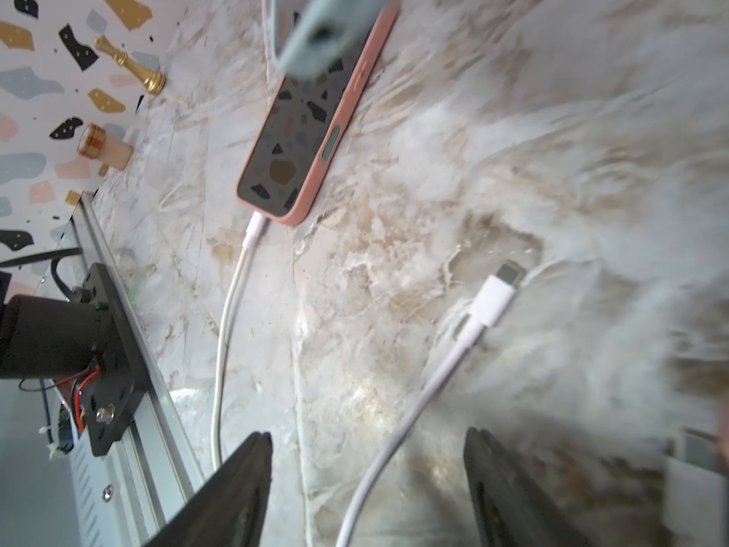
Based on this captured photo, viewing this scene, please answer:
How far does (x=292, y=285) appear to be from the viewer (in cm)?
17.9

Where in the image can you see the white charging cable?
(442,369)

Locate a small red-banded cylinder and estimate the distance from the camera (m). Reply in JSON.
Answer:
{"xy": [103, 144], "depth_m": 0.381}

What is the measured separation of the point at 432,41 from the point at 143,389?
29.6 cm

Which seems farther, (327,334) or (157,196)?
(157,196)

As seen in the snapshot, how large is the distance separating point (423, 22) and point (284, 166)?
0.360 feet

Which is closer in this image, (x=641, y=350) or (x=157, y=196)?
(x=641, y=350)

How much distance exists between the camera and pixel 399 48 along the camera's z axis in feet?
0.580

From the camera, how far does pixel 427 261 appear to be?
0.134 m

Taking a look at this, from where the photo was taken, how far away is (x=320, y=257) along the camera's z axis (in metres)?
0.172

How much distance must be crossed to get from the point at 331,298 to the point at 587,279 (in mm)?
110

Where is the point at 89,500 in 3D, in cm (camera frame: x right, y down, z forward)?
(-20.8, 16.1, 23.9)

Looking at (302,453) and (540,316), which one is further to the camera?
(302,453)

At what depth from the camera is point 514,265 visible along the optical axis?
0.115m

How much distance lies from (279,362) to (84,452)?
0.758ft

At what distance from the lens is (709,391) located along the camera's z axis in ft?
0.266

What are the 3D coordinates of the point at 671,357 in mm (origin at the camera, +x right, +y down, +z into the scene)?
(89, 23, 87)

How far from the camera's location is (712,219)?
8.9 cm

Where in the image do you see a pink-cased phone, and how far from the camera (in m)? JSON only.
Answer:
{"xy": [305, 128], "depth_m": 0.190}

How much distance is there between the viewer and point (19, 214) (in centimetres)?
45.1
